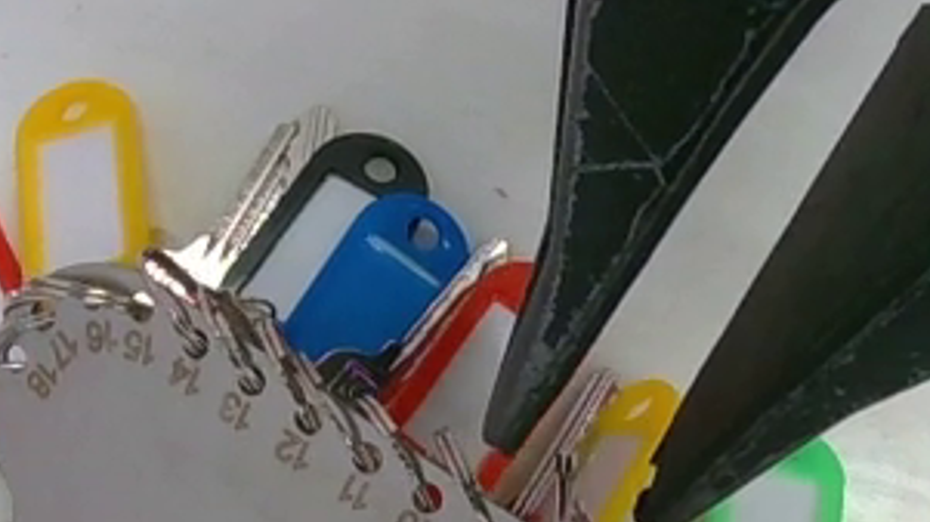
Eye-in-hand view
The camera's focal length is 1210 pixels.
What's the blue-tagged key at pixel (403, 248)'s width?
0.018 m
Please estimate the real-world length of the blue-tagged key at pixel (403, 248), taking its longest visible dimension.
0.031 m
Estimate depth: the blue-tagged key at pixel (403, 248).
0.203 m
